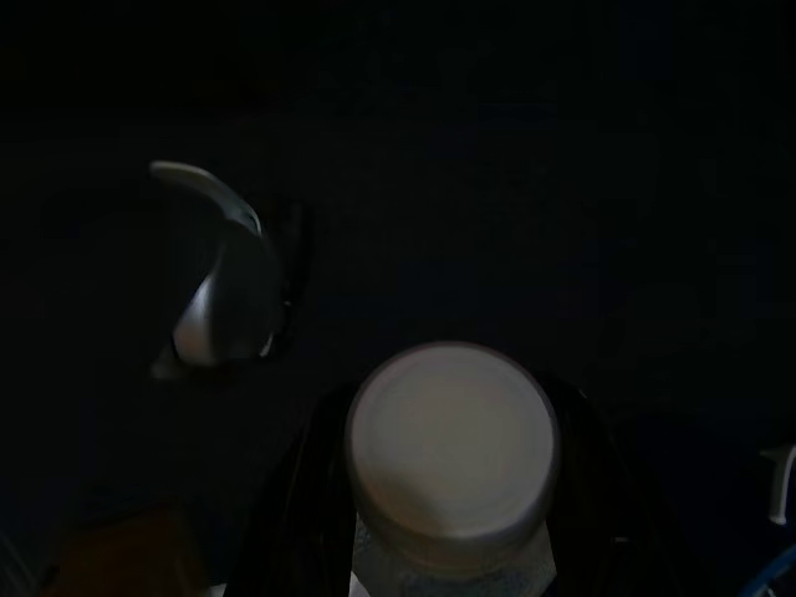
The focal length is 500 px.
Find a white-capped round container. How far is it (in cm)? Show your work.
Pixel: (452, 432)
Edges: (347, 460), (557, 460)
Size in the image = 557 - 347 = 210 px
Physical size ≈ 3.1 cm
Distance from the camera = focal length × physical size / size in the image = 500 × 3.1 / 210 = 7.4 cm
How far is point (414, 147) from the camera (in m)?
0.59
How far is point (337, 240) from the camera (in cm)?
60.1
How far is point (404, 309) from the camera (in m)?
0.63
